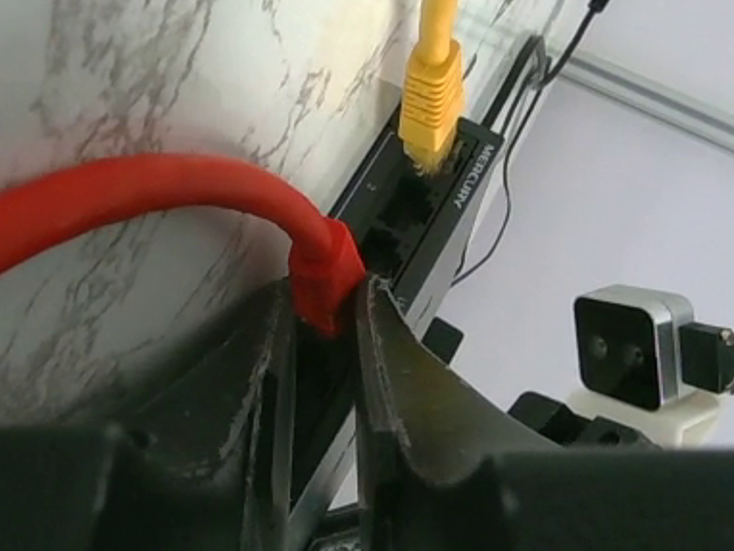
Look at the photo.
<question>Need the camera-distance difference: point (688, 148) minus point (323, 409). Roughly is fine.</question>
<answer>25 in</answer>
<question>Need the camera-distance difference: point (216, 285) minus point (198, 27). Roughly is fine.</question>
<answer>2 in</answer>
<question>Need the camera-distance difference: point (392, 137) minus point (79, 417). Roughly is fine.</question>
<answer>3 in</answer>
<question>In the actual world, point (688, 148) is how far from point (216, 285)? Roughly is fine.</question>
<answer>31 in</answer>
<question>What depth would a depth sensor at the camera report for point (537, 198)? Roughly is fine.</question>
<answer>32 in</answer>
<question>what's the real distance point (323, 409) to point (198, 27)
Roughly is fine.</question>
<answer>4 in</answer>
